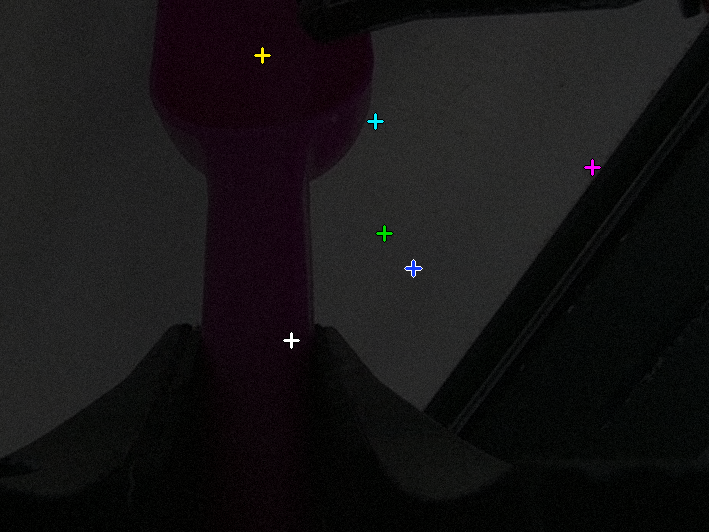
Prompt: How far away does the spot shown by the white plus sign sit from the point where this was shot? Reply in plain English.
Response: About 12.7 centimetres.

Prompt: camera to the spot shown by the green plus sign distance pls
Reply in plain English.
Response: Estimated at 32.9 centimetres.

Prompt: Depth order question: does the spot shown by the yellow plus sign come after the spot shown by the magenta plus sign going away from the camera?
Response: No

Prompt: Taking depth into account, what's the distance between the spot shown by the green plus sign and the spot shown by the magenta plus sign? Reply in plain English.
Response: approx 10.4 centimetres

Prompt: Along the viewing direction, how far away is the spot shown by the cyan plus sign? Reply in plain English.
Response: Around 30.8 centimetres.

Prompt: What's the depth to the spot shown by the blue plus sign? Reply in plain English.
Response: Its depth is about 33.8 centimetres.

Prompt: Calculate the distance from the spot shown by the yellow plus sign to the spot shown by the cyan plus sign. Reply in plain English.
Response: approx 13.9 centimetres

